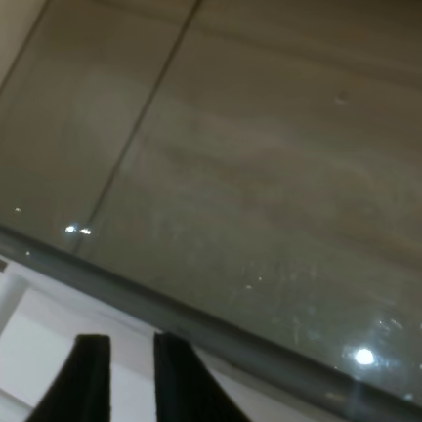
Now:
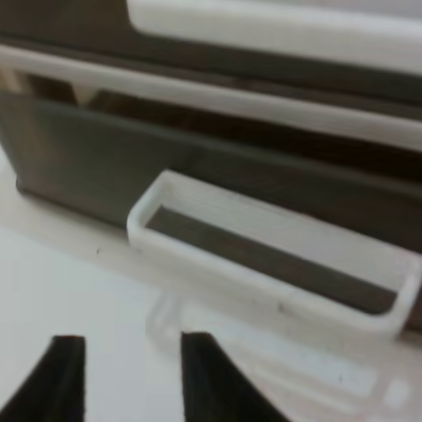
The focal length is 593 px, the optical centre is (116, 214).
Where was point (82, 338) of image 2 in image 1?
on the gripper
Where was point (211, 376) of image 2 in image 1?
on the gripper
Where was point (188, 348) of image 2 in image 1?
on the gripper
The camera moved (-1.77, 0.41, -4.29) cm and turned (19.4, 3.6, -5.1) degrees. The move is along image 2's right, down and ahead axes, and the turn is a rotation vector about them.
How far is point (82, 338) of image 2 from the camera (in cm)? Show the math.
Match in image 1: it moves with the camera, so can't triangulate
Depth by eye ≈ 11.3 cm
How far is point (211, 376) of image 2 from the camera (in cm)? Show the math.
Match in image 1: it moves with the camera, so can't triangulate
Depth by eye ≈ 9.6 cm
